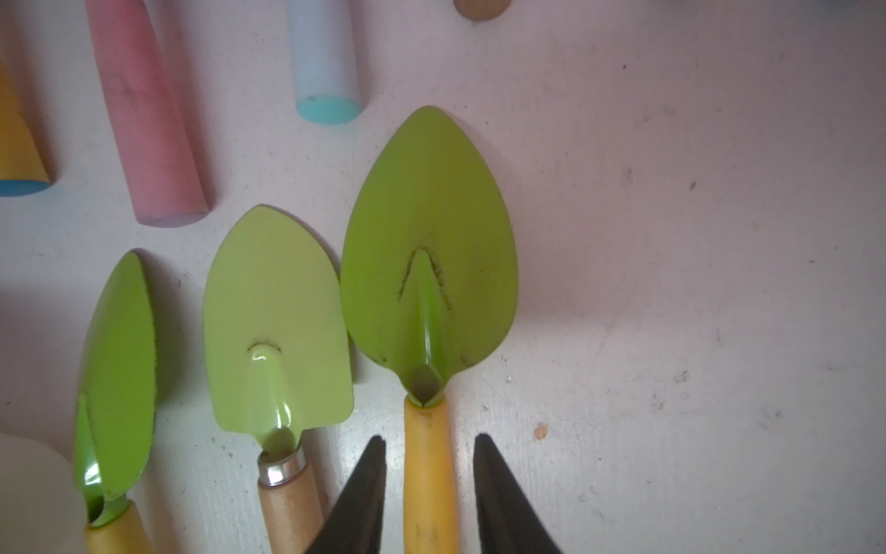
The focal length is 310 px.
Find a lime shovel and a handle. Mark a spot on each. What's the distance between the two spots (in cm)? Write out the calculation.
Lime shovel: pixel (429, 260), depth ≈ 11.6 cm
Handle: pixel (429, 479), depth ≈ 12.3 cm
Difference in the image plane ≈ 8.1 cm
Depth difference = 12.3 - 11.6 = 0.7 cm
Total distance = √(difference in the image plane² + depth difference²) = √(8.1² + 0.7²) = 8.1 cm
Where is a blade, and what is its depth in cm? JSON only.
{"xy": [118, 389], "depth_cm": 13.4}
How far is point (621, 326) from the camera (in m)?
0.135
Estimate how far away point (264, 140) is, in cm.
14.3
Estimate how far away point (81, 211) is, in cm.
15.5
